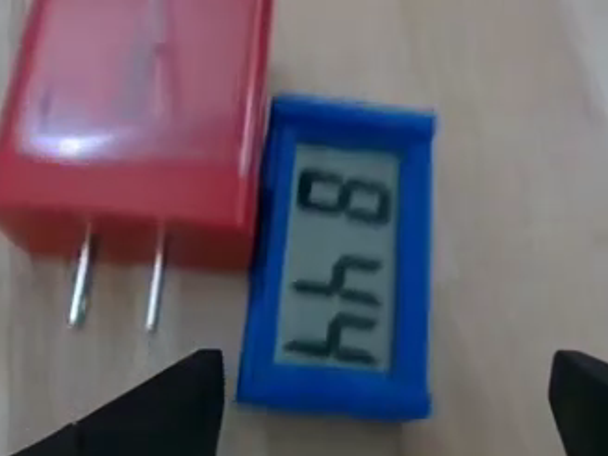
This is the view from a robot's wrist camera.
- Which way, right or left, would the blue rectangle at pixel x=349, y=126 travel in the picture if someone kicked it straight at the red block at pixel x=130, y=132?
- Left
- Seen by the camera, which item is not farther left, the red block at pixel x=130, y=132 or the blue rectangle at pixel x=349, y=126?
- The blue rectangle
